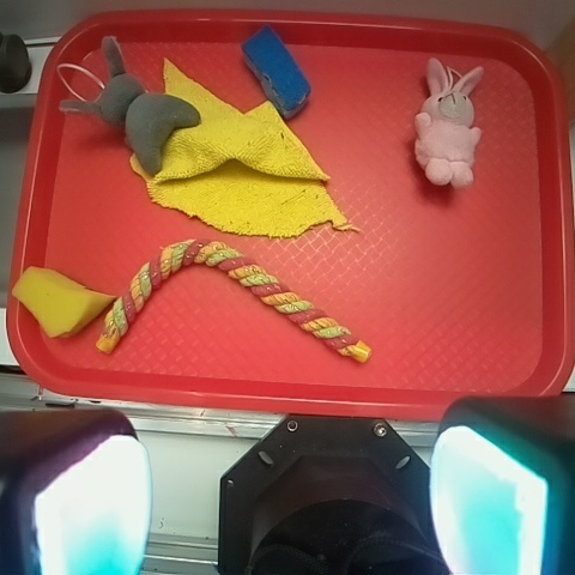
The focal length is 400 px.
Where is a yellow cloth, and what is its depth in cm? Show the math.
Location: (238, 173)
Endpoints: (224, 230), (274, 109)
Apparent size = √((274 - 224)² + (230 - 109)²) = 131 px
Real size ≈ 10.0 cm
Distance from the camera = focal length · real size / apparent size = 400 · 10.0 / 131 = 30.5 cm
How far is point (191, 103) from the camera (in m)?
0.303
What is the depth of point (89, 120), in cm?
31.1
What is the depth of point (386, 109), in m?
0.305
